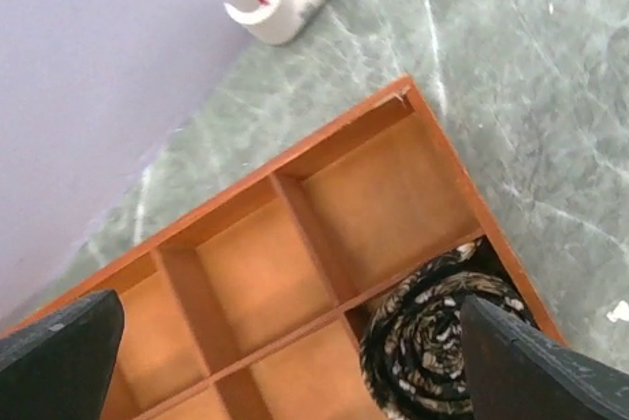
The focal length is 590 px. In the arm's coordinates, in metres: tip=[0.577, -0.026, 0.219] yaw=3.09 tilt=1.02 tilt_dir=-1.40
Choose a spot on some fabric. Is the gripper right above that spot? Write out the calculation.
Fabric: pixel (409, 352)
Where the gripper would land: (397, 301)
Error right in the image ≈ 0.002 m
Error up in the image ≈ -0.024 m
Image right, in the arm's axes = (cos(yaw), sin(yaw)) = (cos(3.09), sin(3.09)) = (-0.999, 0.052)
Image up, in the arm's axes = (-sin(yaw), cos(yaw)) = (-0.052, -0.999)
Move = error right * image right + error up * image up = 0.002 * (-0.999, 0.052) + (-0.024) * (-0.052, -0.999) = (-0.001, 0.024) m
Goal = tip + move = (0.577, -0.026) + (-0.001, 0.024) = (0.576, -0.002) m
Length of the move = sqrt((-0.001)^2 + 0.024^2) = 0.024 m
Lined up (within 0.02 m)? 0.024 >= 0.02, so no
